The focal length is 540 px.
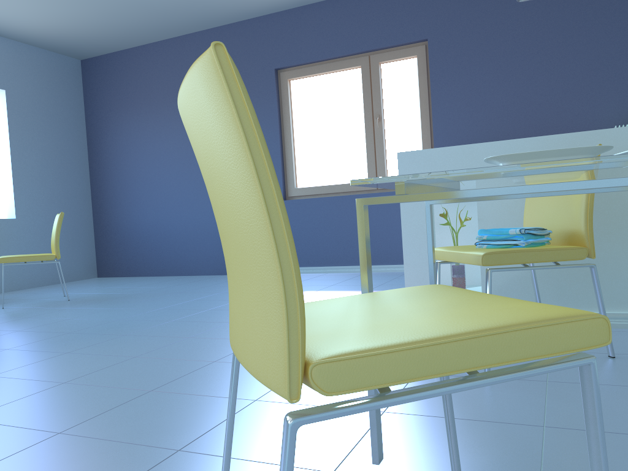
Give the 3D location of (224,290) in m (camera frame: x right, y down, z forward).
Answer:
(-0.70, 0.43, 4.29)

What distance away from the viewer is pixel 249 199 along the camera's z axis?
0.58 metres

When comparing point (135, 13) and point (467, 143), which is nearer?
point (467, 143)

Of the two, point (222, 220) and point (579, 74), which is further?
point (579, 74)

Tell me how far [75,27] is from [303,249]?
3066 mm

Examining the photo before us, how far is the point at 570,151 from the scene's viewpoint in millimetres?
951

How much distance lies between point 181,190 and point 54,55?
2054 millimetres

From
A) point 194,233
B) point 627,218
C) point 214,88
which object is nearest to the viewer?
point 214,88

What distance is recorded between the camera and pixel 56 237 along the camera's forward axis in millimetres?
4244

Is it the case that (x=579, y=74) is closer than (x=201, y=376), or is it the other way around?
(x=201, y=376)

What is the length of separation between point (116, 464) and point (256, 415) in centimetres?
38

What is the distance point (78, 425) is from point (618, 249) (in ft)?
6.69

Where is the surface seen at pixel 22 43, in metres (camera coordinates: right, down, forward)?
(-2.97, -1.95, 5.55)

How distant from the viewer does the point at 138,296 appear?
426 cm

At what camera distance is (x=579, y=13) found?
4126mm

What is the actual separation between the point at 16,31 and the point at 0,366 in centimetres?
422

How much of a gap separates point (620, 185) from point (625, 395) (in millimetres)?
781

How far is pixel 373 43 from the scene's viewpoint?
4801 millimetres

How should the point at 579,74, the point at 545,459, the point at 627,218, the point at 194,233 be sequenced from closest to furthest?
the point at 545,459, the point at 627,218, the point at 579,74, the point at 194,233

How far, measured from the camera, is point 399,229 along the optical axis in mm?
4793

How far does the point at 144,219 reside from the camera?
5.96 metres

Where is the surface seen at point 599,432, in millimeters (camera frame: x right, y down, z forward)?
(349, 241, 665)

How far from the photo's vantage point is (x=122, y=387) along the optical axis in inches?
71.2
